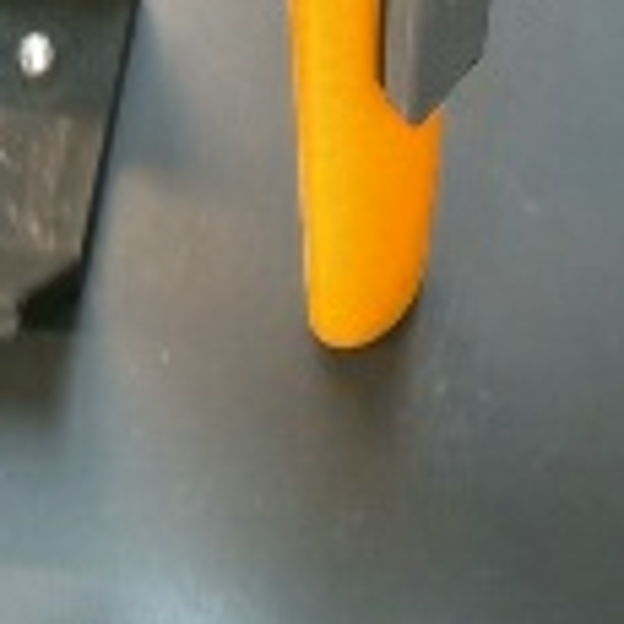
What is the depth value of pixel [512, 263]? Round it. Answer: 22 centimetres
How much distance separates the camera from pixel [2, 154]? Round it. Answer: 23 centimetres
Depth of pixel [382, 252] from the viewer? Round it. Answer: 19 centimetres
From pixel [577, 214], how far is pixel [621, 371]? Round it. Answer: 3 centimetres
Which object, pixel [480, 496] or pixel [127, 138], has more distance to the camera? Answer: pixel [127, 138]
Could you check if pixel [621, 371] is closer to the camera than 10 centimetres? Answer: no
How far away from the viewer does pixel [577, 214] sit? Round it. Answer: 23 centimetres
